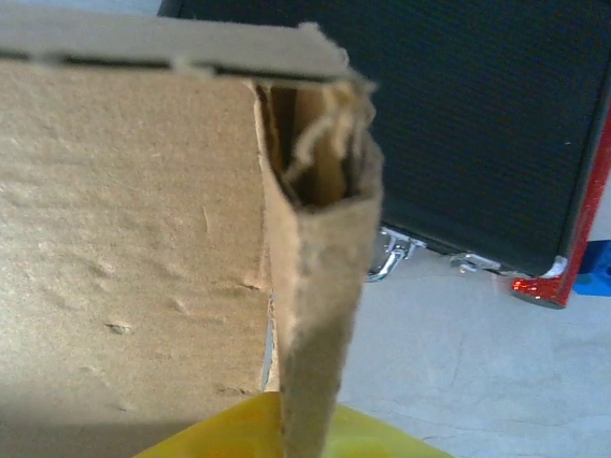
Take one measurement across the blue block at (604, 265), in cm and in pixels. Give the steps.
Physical size ~ 4.3 cm
Edge pixels: (604, 240), (604, 296)
Size in the image = 296 - 240 = 56 px
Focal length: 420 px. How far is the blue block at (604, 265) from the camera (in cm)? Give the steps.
Distance from the camera = focal length * physical size / size in the image = 420 * 4.3 / 56 = 32.2 cm
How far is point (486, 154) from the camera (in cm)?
26.8
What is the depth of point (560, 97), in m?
0.277
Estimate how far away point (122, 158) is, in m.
0.066
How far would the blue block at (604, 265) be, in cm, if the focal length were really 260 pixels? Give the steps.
Distance from the camera = focal length * physical size / size in the image = 260 * 4.3 / 56 = 20.0 cm
